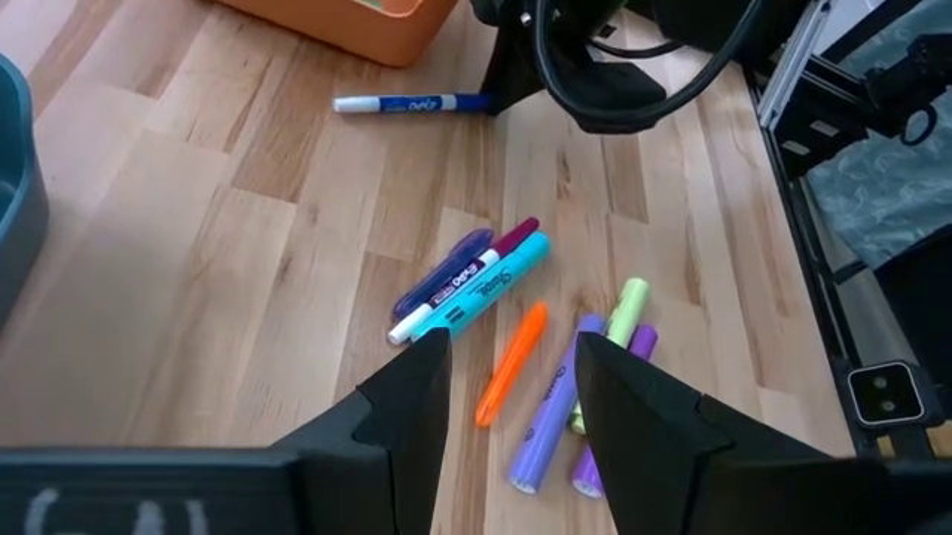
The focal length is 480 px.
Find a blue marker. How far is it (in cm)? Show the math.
Position in the image: (427, 103)
Opposite edges: (333, 103), (488, 103)
Apparent size = 488 - 333 = 155 px
Physical size ~ 11.7 cm
Distance from the camera = focal length * physical size / apparent size = 480 * 11.7 / 155 = 36.2 cm
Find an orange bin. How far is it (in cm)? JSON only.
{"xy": [388, 30], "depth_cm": 32.6}
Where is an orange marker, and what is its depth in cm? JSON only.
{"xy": [530, 332], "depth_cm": 30.0}
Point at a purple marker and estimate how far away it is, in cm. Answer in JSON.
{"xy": [537, 451], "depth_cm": 26.2}
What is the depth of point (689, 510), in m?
0.06
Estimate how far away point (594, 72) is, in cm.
28.9
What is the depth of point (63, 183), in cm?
24.0
